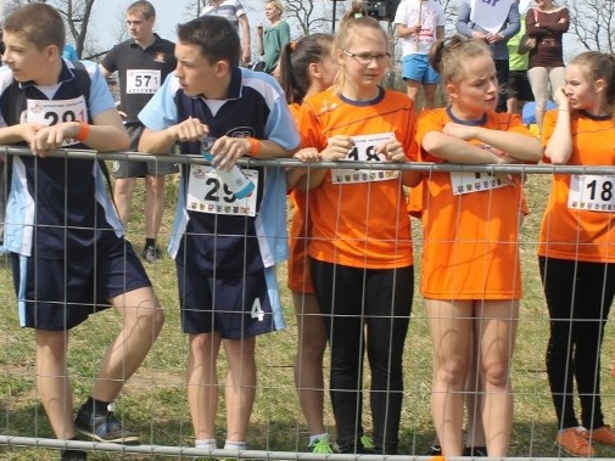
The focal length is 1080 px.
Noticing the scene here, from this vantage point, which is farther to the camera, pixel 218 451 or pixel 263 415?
pixel 263 415

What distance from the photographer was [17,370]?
19.2 feet

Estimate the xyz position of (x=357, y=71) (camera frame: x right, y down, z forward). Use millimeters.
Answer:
(188, -601, 4089)

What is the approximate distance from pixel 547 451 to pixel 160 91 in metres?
2.40

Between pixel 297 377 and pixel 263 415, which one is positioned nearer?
pixel 297 377

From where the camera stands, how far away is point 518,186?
413 cm

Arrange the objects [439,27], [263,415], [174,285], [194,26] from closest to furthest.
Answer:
[194,26]
[263,415]
[174,285]
[439,27]

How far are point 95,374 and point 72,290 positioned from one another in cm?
190

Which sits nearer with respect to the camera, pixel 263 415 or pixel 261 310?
pixel 261 310

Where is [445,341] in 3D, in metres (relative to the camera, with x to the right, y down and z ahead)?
(0.52, 0.42, 4.11)

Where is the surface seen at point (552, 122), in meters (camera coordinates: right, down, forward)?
(1.06, -0.47, 4.72)

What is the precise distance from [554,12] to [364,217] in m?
9.08

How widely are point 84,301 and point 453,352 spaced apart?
4.70 feet

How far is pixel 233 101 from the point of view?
409 cm

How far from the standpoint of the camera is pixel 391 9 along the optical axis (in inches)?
599

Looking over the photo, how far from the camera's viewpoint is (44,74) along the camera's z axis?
404cm

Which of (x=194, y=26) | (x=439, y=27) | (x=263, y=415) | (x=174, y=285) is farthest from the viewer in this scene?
(x=439, y=27)

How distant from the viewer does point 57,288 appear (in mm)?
4066

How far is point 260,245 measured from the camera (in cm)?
407

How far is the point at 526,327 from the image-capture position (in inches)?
286

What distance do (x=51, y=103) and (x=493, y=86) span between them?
1673 millimetres

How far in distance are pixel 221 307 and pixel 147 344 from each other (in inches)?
15.5

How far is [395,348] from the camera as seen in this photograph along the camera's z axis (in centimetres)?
420
